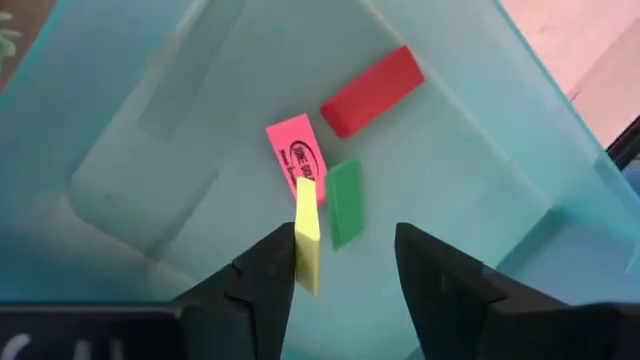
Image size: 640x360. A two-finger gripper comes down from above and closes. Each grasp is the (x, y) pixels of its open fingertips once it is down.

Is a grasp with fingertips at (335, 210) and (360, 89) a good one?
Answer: No

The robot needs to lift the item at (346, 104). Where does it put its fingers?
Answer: [[343, 53], [388, 125]]

